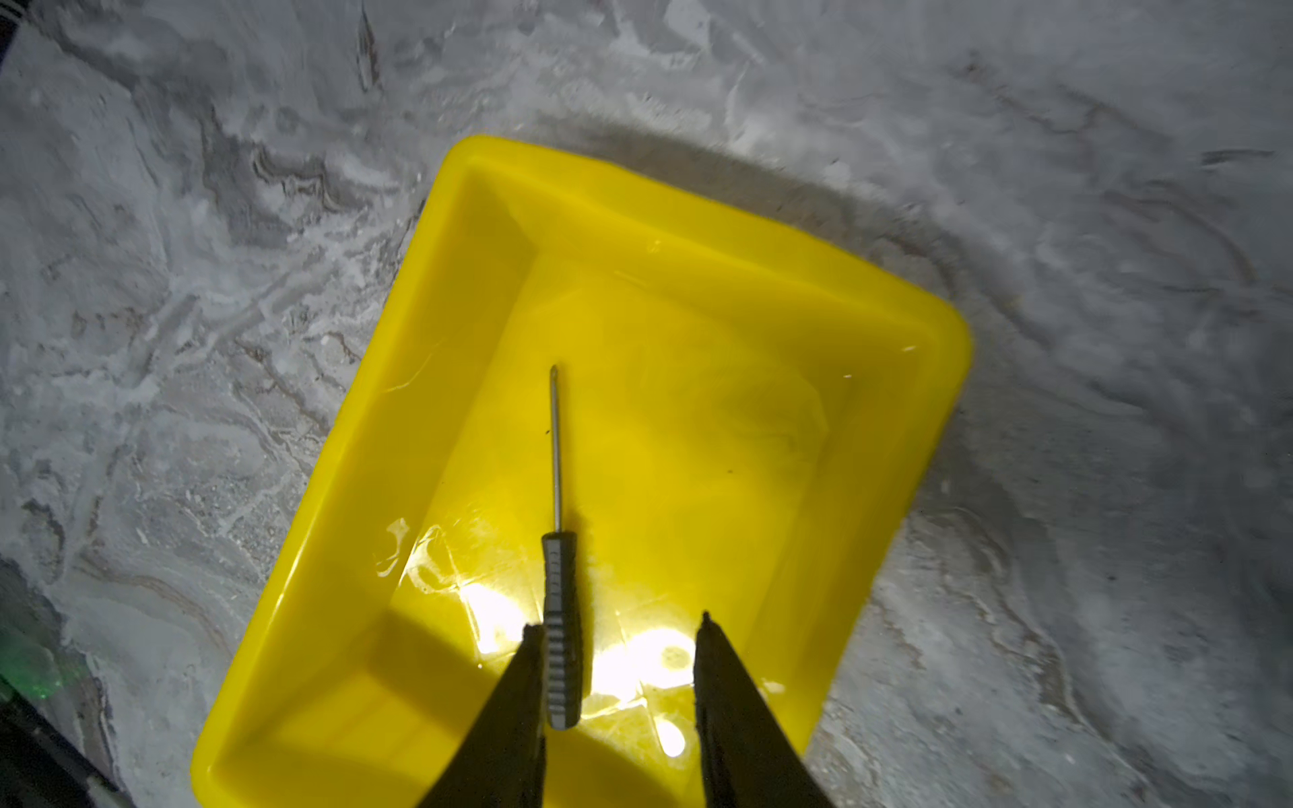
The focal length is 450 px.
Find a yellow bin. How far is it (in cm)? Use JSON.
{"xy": [765, 372], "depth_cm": 21.1}
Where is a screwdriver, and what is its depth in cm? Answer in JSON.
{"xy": [563, 627], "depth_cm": 19.5}
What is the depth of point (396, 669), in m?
0.220
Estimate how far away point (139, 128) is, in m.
0.301
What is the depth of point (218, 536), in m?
0.255
